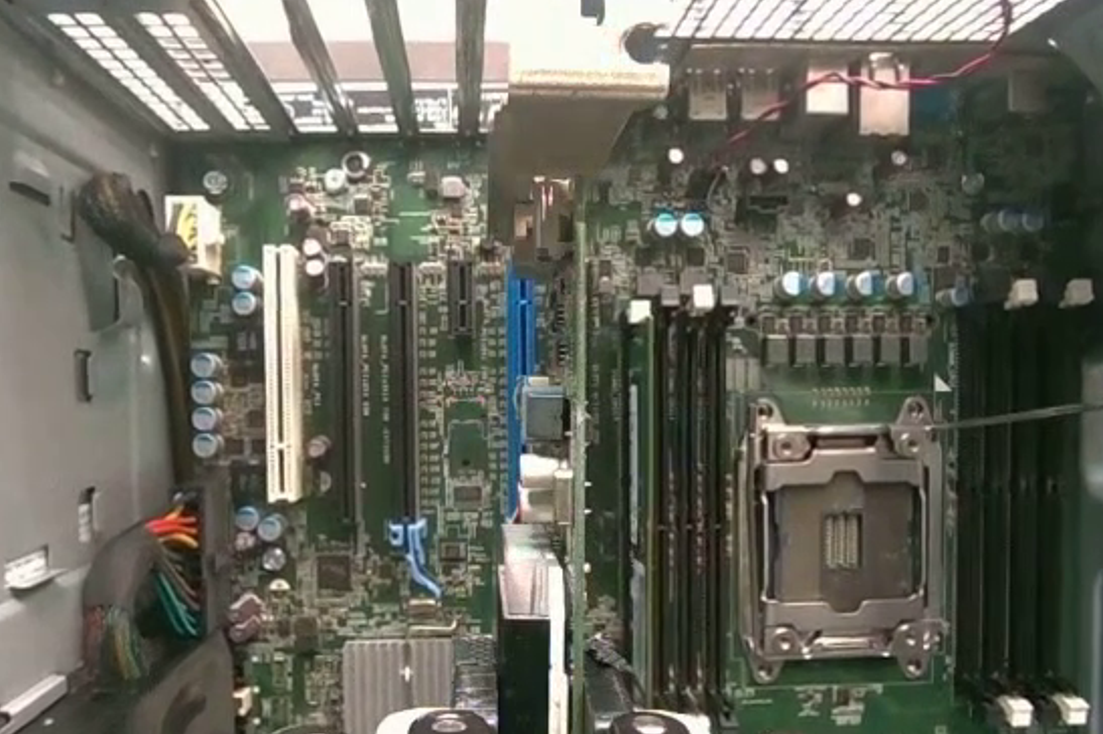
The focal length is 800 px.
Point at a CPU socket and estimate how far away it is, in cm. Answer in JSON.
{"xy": [843, 499], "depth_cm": 28.4}
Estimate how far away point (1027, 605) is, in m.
0.29
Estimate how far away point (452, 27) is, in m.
0.20
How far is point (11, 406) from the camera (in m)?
0.18
